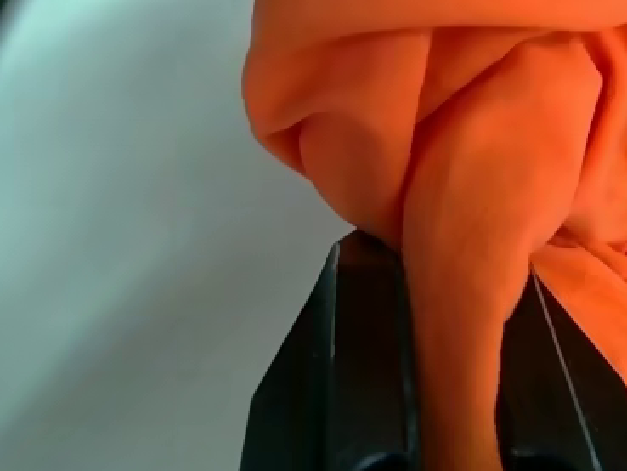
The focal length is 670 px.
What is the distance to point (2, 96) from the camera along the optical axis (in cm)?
17.5

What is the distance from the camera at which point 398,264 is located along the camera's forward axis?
0.076 metres

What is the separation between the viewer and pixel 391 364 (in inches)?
2.54

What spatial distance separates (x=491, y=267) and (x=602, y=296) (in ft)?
0.126

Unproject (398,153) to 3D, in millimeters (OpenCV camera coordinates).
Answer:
(9, -9, 72)

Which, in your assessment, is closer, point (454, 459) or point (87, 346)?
point (454, 459)

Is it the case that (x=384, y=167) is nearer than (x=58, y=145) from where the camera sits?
Yes

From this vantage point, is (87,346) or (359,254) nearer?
(359,254)

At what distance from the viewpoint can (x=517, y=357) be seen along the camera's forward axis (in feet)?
0.213

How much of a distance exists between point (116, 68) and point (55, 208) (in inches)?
1.66

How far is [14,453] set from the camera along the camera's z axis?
14.9 cm

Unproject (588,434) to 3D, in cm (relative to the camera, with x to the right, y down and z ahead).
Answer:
(2.5, 1.8, 6.0)

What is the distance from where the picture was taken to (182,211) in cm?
17.2

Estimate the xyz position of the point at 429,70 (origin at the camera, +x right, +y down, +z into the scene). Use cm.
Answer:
(1.2, -1.7, 6.9)

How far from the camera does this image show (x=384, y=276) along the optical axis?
0.243 feet

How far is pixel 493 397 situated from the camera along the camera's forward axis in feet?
0.205

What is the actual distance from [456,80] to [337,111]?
0.013 m

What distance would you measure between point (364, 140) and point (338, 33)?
12mm

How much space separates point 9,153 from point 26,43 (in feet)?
0.106

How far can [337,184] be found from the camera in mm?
78
